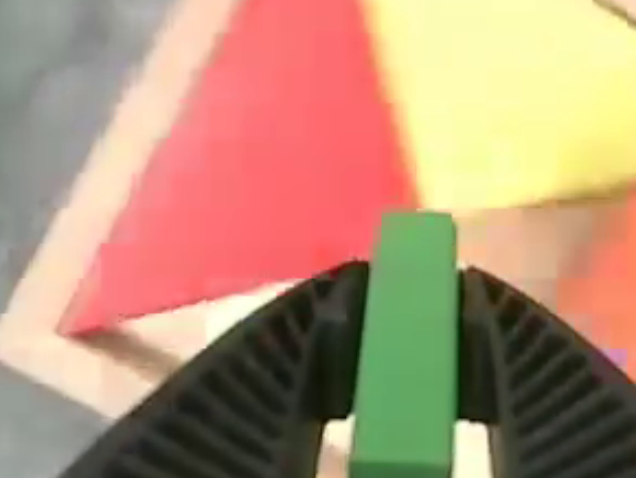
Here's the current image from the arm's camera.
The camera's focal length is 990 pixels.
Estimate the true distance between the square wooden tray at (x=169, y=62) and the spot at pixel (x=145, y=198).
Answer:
Around 2.6 centimetres, point to point.
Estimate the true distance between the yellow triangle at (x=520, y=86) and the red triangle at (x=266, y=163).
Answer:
Around 4.9 centimetres, point to point.
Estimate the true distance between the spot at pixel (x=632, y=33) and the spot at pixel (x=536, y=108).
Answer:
Around 2.2 centimetres, point to point.
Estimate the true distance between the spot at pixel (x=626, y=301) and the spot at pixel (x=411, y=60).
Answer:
Around 6.2 centimetres, point to point.
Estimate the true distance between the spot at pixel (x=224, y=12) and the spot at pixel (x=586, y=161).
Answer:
Around 7.2 centimetres, point to point.
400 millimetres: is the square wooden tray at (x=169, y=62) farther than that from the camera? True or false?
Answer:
False
